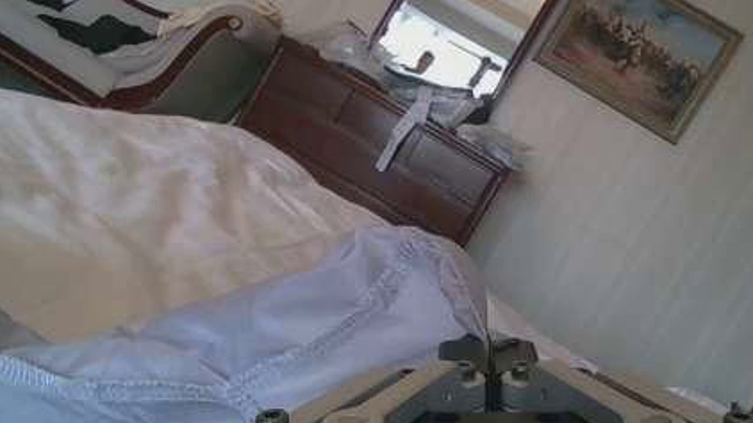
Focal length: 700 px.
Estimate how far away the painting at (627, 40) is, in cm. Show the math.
Physical size ≈ 79.4 cm
Endpoints: (568, 5), (709, 90)
Size in pixels = √((709 − 568)² + (90 − 5)²) = 165 px
Distance from the camera = focal length × physical size ÷ size in pixels = 700 × 79.4 ÷ 165 = 336.8 cm
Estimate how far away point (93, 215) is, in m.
0.67
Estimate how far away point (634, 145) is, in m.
3.41
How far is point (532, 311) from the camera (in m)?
3.47
